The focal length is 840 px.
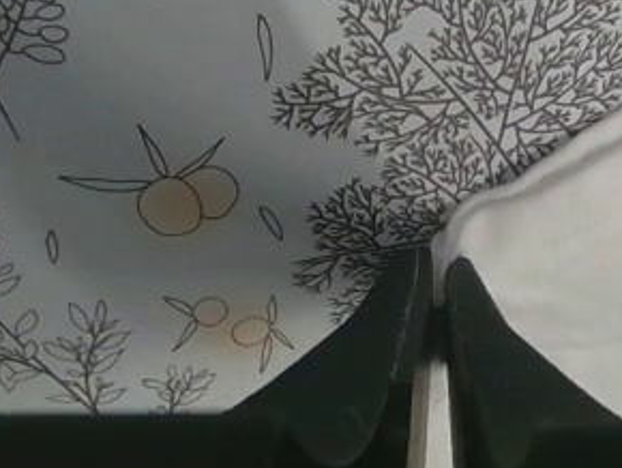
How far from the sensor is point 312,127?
0.423 feet

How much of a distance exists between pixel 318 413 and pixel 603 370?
0.380 feet

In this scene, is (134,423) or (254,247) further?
(254,247)

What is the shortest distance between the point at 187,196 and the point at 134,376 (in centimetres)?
3.7

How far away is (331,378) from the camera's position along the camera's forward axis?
91 mm

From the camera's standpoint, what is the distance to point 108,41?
0.374ft

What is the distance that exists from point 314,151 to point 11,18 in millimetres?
46

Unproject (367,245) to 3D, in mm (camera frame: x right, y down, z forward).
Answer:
(10, 2, 146)

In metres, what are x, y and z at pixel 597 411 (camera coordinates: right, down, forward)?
(0.027, 0.017, 0.078)

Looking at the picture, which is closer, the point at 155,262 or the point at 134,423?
the point at 134,423

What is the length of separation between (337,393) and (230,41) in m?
0.055

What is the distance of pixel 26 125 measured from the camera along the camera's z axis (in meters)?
0.119

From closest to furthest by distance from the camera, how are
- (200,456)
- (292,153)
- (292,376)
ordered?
(200,456)
(292,376)
(292,153)

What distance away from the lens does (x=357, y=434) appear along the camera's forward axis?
7.4 cm

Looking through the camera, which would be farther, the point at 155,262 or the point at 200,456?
the point at 155,262

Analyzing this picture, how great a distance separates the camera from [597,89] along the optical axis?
13.7 cm

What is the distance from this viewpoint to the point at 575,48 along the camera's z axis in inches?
5.16

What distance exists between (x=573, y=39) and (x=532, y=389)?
6.9 cm

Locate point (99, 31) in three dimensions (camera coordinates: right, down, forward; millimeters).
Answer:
(-27, -26, 113)

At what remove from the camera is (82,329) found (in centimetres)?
14.2

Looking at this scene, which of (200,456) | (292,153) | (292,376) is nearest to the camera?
(200,456)

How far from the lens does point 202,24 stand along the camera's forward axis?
0.115 metres

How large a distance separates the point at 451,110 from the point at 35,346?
7.6 centimetres
